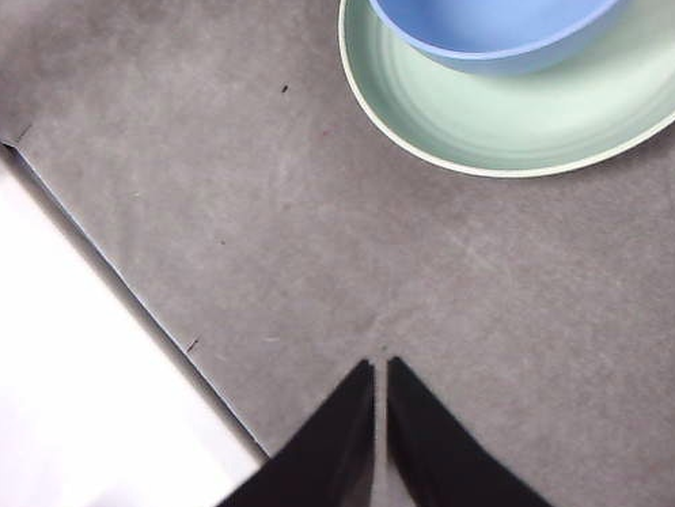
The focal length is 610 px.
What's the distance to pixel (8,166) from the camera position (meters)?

0.45 metres

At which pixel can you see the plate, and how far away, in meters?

(571,110), 0.29 metres

